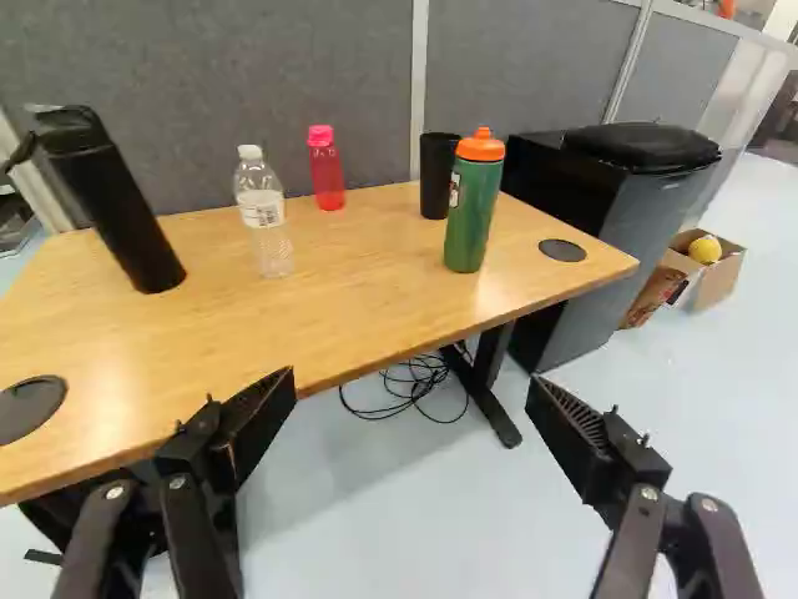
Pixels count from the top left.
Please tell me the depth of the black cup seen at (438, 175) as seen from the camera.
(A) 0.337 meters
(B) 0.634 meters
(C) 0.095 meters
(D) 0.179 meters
(B) 0.634 meters
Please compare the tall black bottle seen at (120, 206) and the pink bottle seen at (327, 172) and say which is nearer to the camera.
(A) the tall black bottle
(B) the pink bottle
(A) the tall black bottle
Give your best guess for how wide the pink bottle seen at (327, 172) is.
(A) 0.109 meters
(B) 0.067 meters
(B) 0.067 meters
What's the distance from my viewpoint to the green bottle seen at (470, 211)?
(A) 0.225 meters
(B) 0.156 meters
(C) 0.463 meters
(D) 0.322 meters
(C) 0.463 meters
